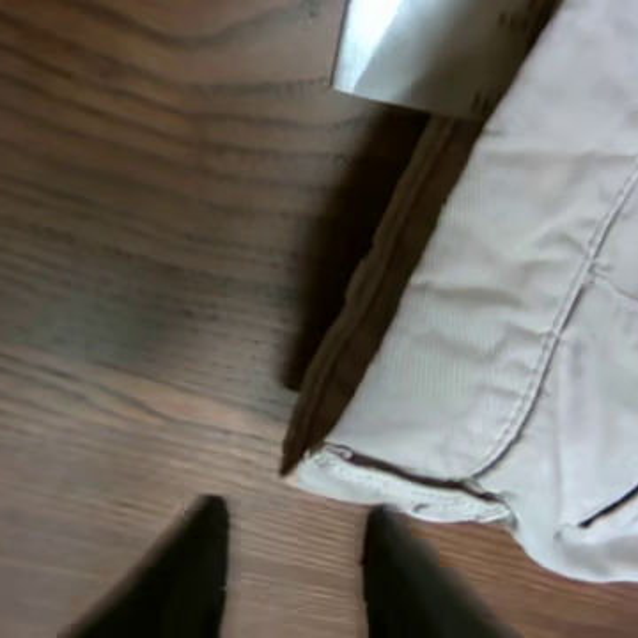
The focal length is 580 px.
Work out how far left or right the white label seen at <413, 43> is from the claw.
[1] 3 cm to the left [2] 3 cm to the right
2

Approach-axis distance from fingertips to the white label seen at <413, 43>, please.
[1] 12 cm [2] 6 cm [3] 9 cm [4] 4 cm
3

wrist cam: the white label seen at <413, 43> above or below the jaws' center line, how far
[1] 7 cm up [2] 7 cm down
1

